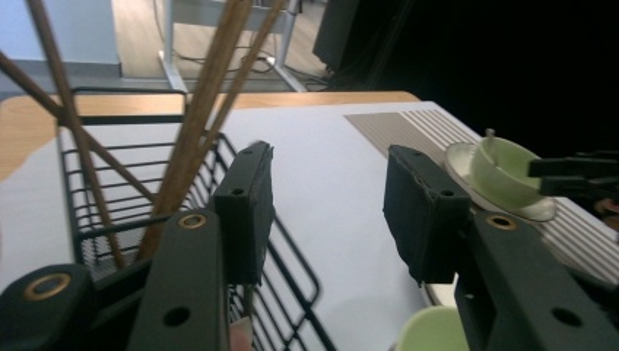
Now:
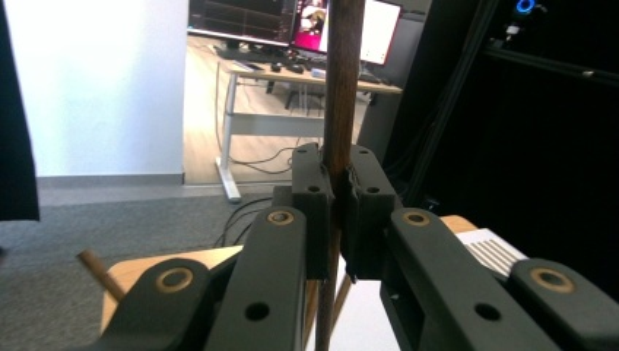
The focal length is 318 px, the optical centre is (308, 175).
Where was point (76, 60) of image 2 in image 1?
out of view
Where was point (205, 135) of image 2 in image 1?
[143, 24]
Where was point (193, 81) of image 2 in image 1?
out of view
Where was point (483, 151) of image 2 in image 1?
[441, 48]
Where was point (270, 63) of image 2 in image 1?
out of view
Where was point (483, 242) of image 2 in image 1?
[425, 111]
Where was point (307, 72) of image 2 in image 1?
out of view
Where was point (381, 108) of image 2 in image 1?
[342, 3]
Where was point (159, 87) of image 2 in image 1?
out of view
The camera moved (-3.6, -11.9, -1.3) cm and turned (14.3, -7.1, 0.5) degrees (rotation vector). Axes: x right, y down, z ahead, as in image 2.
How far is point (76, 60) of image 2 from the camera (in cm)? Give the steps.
Match in image 1: out of view, so can't triangulate
Depth by eye: about 131.9 cm
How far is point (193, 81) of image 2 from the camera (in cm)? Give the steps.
Match in image 1: out of view, so can't triangulate
Depth by eye: about 333.7 cm
